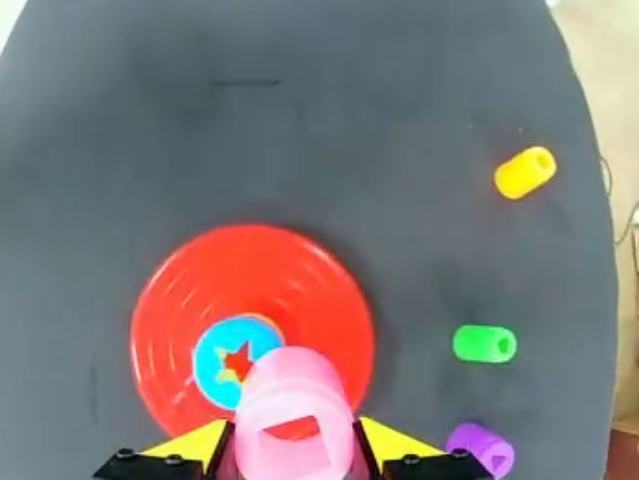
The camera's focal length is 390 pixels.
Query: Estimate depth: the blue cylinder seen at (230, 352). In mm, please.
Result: 238mm.
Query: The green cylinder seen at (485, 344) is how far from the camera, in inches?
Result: The depth is 9.7in.
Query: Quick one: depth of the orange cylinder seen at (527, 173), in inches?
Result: Roughly 11.2in from the viewpoint.
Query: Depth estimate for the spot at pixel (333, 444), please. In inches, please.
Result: 3.9in from the camera.
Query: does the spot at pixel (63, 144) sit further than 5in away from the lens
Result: Yes.
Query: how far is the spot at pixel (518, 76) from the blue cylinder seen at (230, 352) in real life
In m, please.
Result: I'd say 0.375m.
